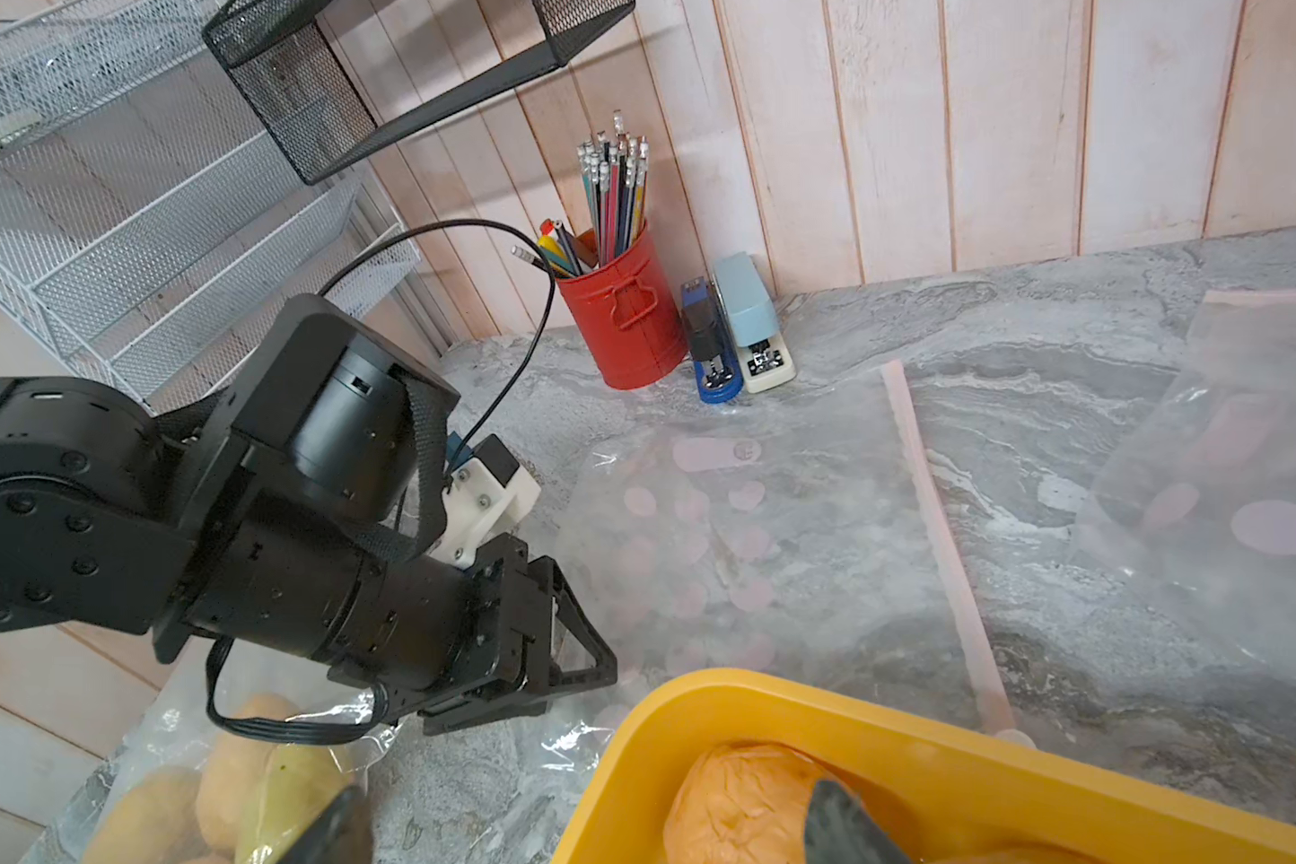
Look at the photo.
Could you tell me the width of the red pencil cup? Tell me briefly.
Side to side, the width of the red pencil cup is about 88 mm.
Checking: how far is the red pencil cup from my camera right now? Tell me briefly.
Relative to the camera, the red pencil cup sits at a depth of 517 mm.
